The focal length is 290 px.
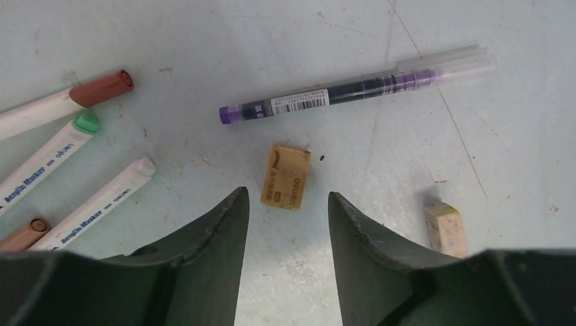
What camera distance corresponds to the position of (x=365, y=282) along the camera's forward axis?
0.077 m

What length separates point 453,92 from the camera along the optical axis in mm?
154

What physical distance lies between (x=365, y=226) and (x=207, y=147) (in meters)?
0.105

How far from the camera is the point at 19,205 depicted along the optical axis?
0.180 meters

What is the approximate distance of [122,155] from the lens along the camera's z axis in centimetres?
17.0

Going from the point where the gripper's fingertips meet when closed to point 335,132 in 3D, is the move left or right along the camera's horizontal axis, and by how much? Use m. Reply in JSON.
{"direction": "right", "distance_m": 0.027}

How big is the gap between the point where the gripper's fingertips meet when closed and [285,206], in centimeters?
0.8

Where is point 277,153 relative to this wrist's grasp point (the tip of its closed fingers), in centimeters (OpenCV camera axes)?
(-0.5, -2.3, 0.3)

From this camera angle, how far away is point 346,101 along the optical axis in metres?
0.153

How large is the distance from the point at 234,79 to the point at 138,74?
0.055 metres

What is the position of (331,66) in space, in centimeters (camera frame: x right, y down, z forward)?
(2.3, -5.2, 15.6)

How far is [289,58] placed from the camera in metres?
0.157

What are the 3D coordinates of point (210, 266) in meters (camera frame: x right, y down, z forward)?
(-0.022, 0.029, 0.082)

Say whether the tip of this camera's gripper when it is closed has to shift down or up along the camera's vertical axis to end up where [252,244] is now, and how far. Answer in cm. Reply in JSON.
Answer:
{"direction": "down", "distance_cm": 3.0}

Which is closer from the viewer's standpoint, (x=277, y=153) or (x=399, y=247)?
(x=399, y=247)

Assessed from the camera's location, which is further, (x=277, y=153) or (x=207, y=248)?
(x=277, y=153)

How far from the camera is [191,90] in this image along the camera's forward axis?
0.163 metres

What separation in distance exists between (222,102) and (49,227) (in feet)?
0.440

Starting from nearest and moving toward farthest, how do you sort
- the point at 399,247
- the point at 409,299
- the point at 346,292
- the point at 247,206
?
the point at 409,299 → the point at 399,247 → the point at 346,292 → the point at 247,206

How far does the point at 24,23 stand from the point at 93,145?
7.7 centimetres

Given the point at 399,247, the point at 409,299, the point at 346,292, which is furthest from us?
the point at 346,292

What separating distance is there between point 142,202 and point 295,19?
0.136 metres

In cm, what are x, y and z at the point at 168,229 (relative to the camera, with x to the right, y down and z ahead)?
(-7.3, 3.9, 17.4)

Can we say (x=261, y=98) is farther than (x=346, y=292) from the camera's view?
Yes

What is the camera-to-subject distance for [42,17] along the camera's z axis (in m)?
0.163

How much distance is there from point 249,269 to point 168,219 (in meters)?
0.057

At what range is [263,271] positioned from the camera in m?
0.174
